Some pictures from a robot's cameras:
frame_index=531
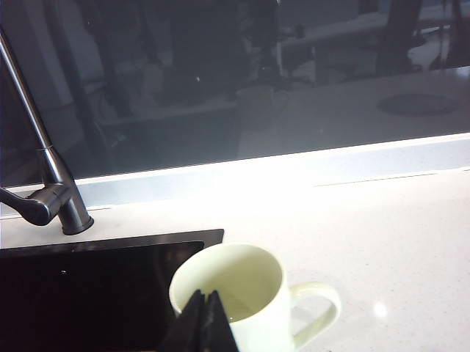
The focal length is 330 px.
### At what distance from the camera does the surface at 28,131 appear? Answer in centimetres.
roughly 48.2 centimetres

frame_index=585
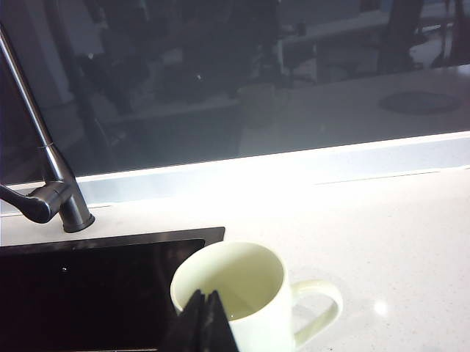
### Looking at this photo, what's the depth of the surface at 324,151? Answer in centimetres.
roughly 52.7 centimetres

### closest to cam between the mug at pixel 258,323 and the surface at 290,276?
the mug at pixel 258,323

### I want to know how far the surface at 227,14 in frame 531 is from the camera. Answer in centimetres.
roughly 47.0 centimetres

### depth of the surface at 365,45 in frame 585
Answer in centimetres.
roughly 47.4 centimetres

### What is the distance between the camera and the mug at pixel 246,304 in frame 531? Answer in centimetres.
roughly 30.1 centimetres

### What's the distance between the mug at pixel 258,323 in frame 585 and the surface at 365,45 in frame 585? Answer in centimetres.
roughly 41.4 centimetres

